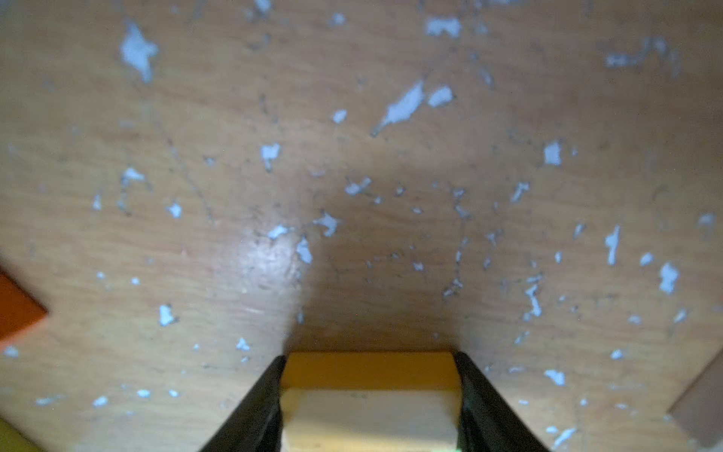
[request] What is the distance between the camera and point <106, 359> in metres?
[reply] It's roughly 0.096 m from the lens.
[request] What is the distance between the camera and point <344, 317> in metres?
[reply] It's roughly 0.091 m from the lens.
[request] What is the distance between the camera and point <404, 118> in metres?
[reply] It's roughly 0.072 m from the lens.
